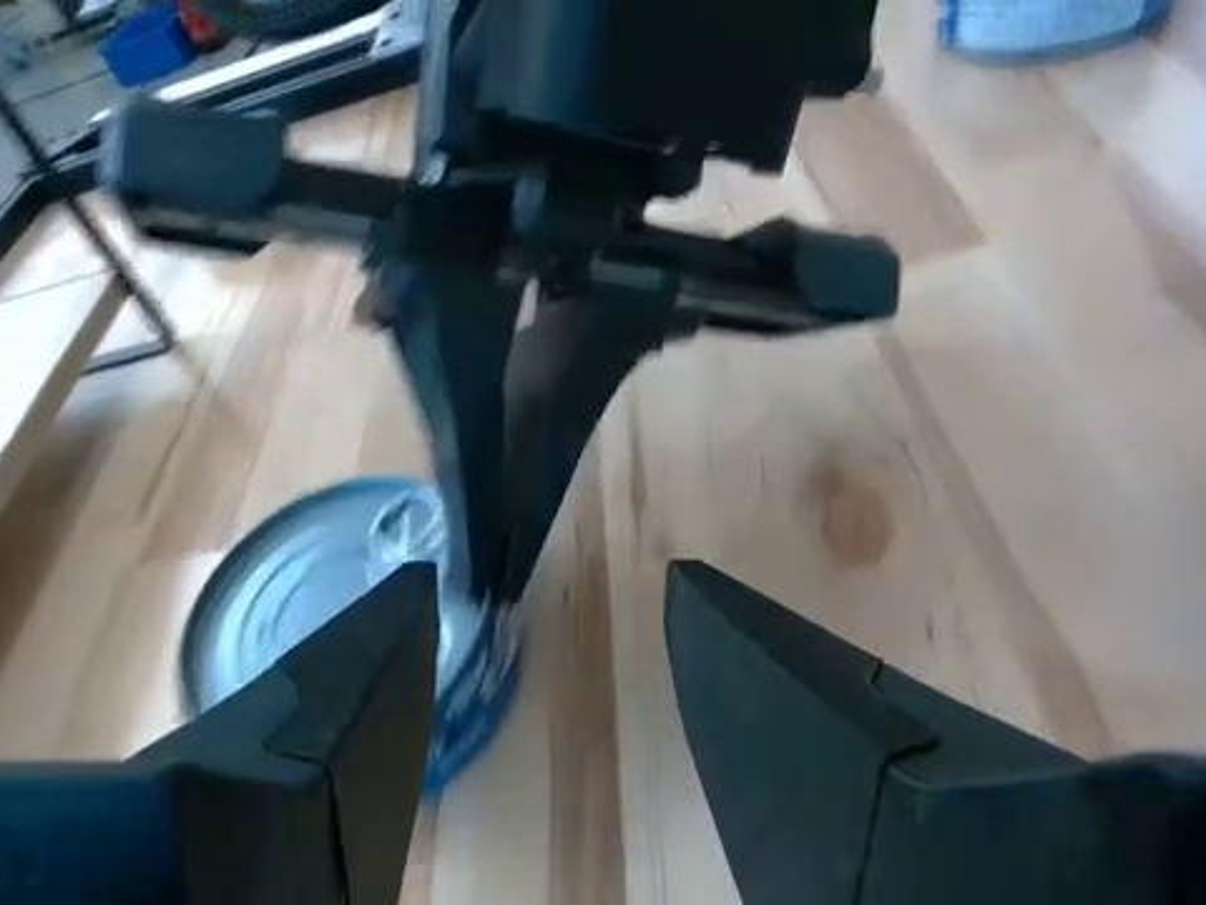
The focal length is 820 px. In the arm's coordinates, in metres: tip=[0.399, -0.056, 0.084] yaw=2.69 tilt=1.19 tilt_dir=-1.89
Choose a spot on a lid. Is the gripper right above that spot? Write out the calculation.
Lid: pixel (478, 604)
Where the gripper would land: (681, 860)
Gap right in the image: about -0.036 m
Gap up in the image: about 0.056 m
Image right, in the arm's axes = (cos(yaw), sin(yaw)) = (cos(2.69), sin(2.69)) = (-0.900, 0.436)
Image up, in the arm's axes = (-sin(yaw), cos(yaw)) = (-0.436, -0.900)
Move = gap right * image right + gap up * image up = -0.036 * (-0.900, 0.436) + 0.056 * (-0.436, -0.900) = (0.008, -0.066) m
New position = tip + move = (0.399, -0.056) + (0.008, -0.066) = (0.407, -0.122) m
Length of the move = sqrt(0.008^2 + (-0.066)^2) = 0.066 m
Lined up (within 0.02 m)? 0.066 >= 0.02, so no
